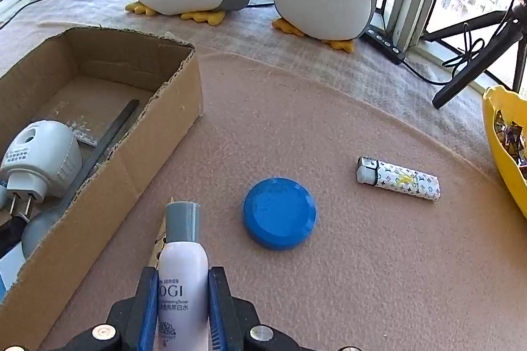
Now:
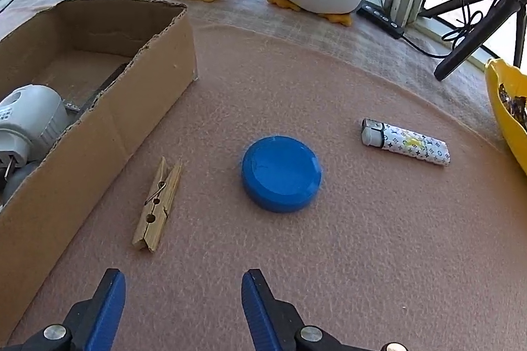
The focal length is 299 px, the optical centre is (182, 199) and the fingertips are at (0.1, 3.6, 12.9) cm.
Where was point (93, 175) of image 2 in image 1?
[108, 217]
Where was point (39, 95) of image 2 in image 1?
[53, 132]
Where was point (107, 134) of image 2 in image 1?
[120, 179]
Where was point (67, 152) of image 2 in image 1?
[87, 202]
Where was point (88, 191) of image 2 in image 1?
[103, 231]
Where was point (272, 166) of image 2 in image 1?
[271, 208]
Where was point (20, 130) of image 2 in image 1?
[38, 170]
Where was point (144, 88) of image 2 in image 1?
[155, 134]
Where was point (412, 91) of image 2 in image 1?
[409, 123]
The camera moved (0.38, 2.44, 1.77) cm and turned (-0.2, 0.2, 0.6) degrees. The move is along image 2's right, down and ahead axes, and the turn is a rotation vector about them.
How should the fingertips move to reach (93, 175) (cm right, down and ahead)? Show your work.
Same point in image 1: (108, 217)
Lens distortion: small
With the camera's turn undone = (108, 217) rotated by (0.2, -0.2, -0.6) degrees = (107, 217)
Disparity in y = 217 - 175 = 42 px
Pixels from centre = 217 - 199 = 18 px
Depth = (focal length * move down - pixels from centre * move ahead) / disparity = (299 * 2.44 - 18 * 1.77) / 42 = (729.56 - 31.86) / 42 = 697.7 / 42 = 16.6 cm
Right of the camera: about -5.1 cm
Down from the camera: about -1.4 cm
Offset = (right, down, depth) - fingertips = (-5.1, -1.4, 16.6) - (0.1, 3.6, 12.9) = (-5.2, -5.0, 3.7) cm
If I closed now, would that point be between the fingertips? no
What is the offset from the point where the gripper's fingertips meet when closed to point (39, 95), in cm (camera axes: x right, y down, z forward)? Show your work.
Same point in image 1: (53, 132)
Lens distortion: too large to triangulate
Depth by eye: about 18.0 cm
Right of the camera: about -9.8 cm
Down from the camera: about -7.2 cm
Offset = (right, down, depth) - fingertips = (-9.8, -7.2, 18.0) - (0.1, 3.6, 12.9) = (-9.9, -10.8, 5.1) cm
If I closed now, would that point be between the fingertips? no
